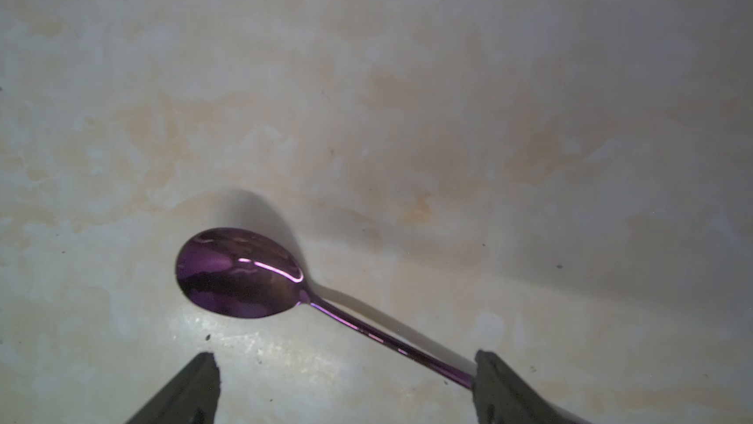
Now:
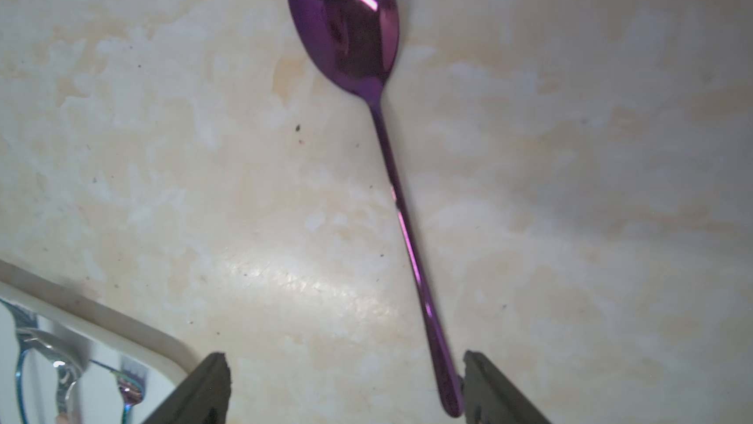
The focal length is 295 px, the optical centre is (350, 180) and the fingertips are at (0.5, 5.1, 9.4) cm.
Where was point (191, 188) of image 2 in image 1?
[100, 368]
